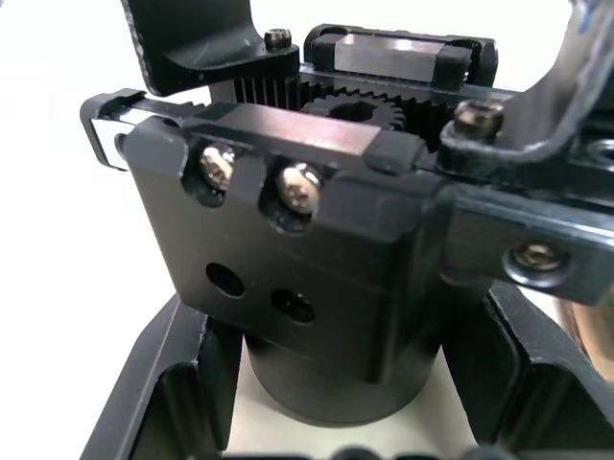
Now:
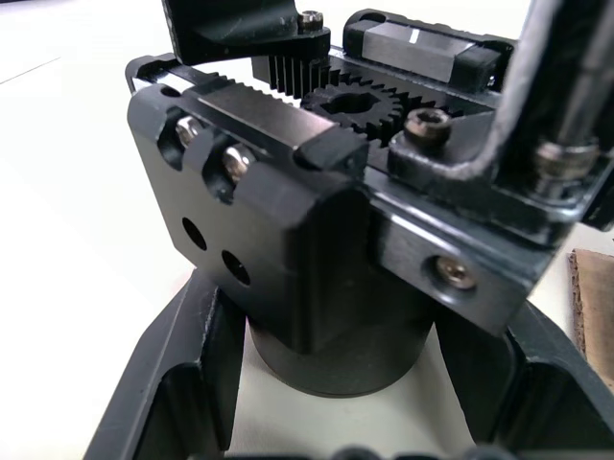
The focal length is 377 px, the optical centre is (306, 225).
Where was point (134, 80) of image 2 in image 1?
[95, 121]
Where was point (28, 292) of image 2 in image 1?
out of view
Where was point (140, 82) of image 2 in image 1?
[104, 123]
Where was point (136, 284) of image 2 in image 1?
[103, 353]
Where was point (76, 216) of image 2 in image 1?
[18, 275]
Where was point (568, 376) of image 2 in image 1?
on the gripper
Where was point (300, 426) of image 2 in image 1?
out of view
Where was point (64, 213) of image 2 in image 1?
[3, 273]
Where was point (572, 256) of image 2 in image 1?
hidden
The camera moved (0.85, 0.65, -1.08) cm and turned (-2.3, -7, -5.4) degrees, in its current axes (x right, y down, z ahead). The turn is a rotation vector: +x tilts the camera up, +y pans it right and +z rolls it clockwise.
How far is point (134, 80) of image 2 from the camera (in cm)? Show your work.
Match in image 1: (95, 121)
Lens distortion: small
Without the rotation = (95, 121) rotated by (2.3, 7, 5.4) degrees = (160, 94)
Shift in x = 160 − 134 = 26 px
Pixels from centre = 160 − 306 = -146 px
Depth = (focal length × move right − pixels from centre × move ahead) ÷ shift = (377 × 0.85 − (-146) × (-1.08)) ÷ 26 = (320.45 − 157.68) ÷ 26 = 162.77 ÷ 26 = 6.3 cm
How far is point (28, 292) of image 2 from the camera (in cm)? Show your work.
Match in image 1: out of view, so can't triangulate
Depth ≈ 11.0 cm
